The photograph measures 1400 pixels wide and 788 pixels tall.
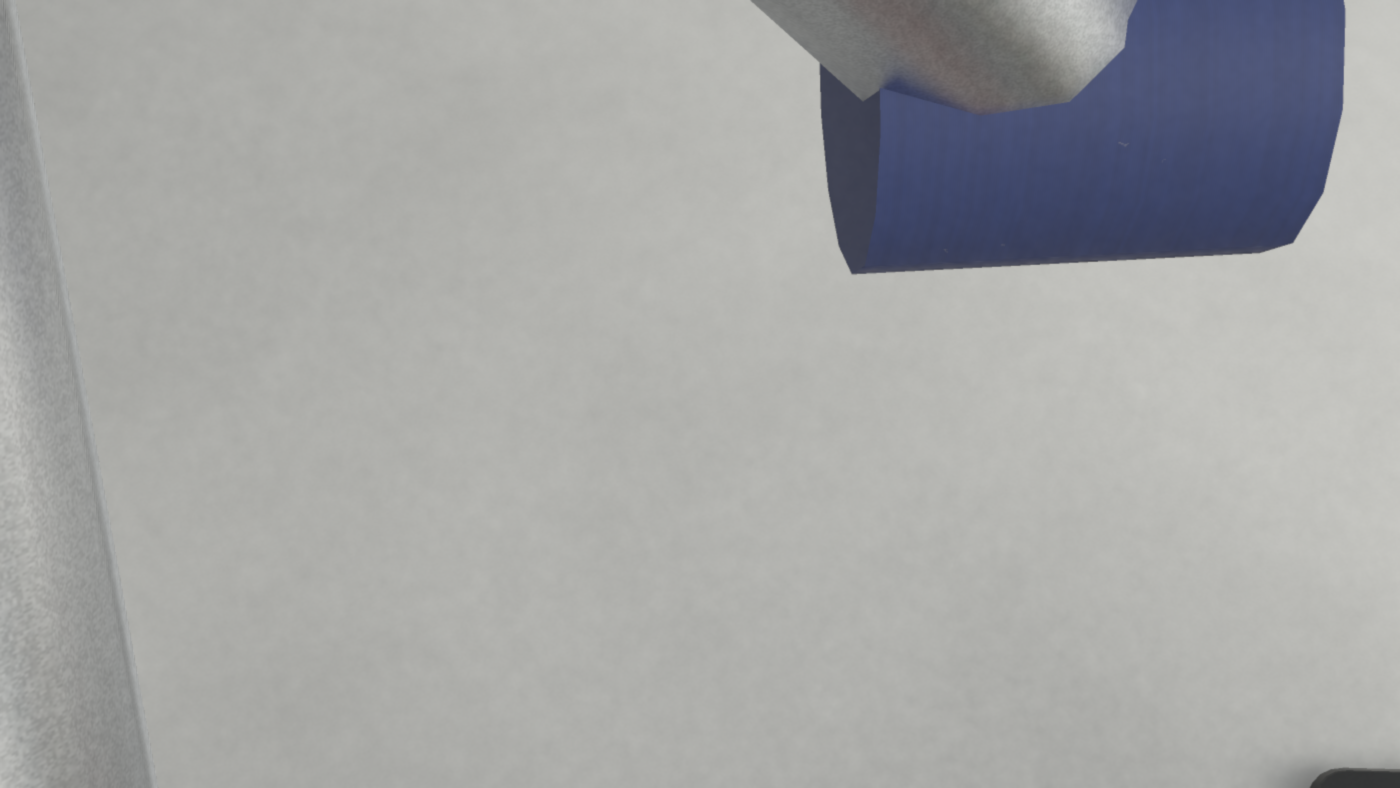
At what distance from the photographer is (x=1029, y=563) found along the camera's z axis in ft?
1.560

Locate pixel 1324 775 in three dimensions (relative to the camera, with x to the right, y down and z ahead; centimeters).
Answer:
(15.0, 9.1, 42.6)

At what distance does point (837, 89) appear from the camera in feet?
0.915

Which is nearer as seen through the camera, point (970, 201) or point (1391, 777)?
point (970, 201)

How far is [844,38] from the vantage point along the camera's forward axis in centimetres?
23.0

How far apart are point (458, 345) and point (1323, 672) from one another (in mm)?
256

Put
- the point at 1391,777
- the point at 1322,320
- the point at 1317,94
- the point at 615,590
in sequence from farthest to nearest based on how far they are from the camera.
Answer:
1. the point at 1322,320
2. the point at 615,590
3. the point at 1391,777
4. the point at 1317,94

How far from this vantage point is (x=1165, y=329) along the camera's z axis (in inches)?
20.97

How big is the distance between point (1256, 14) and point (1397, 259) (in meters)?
0.341

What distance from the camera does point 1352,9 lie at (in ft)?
2.090

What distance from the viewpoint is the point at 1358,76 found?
612mm

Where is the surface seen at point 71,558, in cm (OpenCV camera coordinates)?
(-5.7, 1.5, 16.2)

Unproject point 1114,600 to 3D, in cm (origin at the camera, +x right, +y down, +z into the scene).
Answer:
(10.9, 5.4, 46.8)

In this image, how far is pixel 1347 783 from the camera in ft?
1.392

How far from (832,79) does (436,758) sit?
223mm

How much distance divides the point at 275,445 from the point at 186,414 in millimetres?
29

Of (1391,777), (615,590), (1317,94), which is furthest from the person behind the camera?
(615,590)

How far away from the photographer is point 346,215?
1.841 ft

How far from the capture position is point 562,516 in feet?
1.588

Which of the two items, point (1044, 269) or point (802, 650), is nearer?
point (802, 650)

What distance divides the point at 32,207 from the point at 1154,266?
444 millimetres
